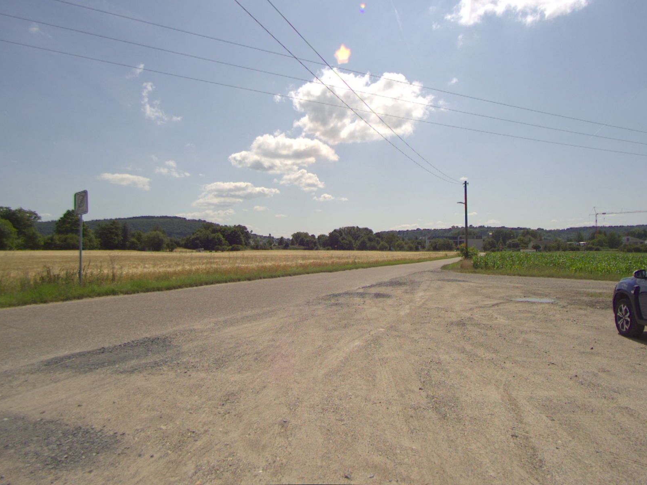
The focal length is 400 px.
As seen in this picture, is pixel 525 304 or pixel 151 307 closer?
pixel 151 307

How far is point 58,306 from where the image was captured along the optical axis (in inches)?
334

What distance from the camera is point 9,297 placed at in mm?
8872

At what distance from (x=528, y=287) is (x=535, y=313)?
6.00m

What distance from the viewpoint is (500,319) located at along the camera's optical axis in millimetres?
8571

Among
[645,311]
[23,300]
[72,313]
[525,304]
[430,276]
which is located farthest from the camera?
[430,276]

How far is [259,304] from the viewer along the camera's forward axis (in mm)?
9757

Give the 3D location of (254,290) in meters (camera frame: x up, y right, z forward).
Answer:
(-1.41, -2.08, 12.03)

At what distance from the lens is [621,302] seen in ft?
23.8

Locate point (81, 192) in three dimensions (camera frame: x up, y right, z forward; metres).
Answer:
(1.40, -6.99, 11.40)

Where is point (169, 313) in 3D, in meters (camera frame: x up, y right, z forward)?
(-1.39, -3.18, 8.12)

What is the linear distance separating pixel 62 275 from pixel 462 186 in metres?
39.1

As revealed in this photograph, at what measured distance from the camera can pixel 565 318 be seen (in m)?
8.68

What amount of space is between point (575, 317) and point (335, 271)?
42.5ft

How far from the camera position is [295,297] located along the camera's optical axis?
11130 millimetres

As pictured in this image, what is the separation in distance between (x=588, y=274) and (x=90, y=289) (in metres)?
20.9

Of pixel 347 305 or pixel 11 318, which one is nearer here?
pixel 11 318

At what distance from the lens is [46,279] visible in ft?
34.3

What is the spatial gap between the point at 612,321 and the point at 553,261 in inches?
800

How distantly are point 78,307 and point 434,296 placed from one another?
930cm

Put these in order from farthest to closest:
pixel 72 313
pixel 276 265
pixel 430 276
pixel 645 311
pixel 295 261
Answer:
pixel 295 261, pixel 276 265, pixel 430 276, pixel 72 313, pixel 645 311

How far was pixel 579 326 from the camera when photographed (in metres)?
7.95

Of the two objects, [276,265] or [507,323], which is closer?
[507,323]
